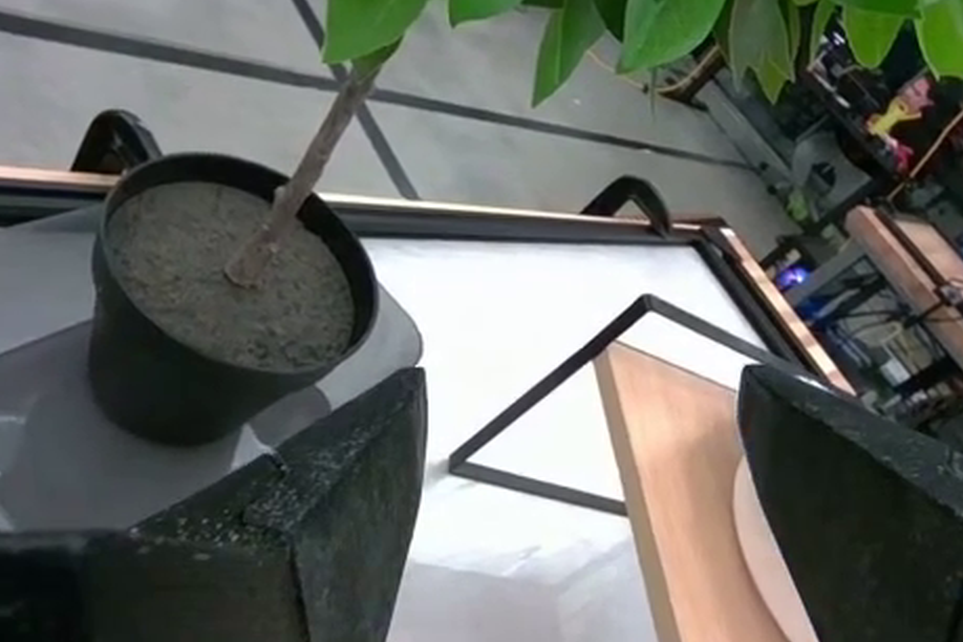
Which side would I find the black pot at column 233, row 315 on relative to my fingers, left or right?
Left, that's it.
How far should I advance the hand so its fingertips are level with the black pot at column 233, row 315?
167 millimeters forward.
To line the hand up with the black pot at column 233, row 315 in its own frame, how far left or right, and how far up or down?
It's 133 millimeters left and 57 millimeters down in the gripper's frame.
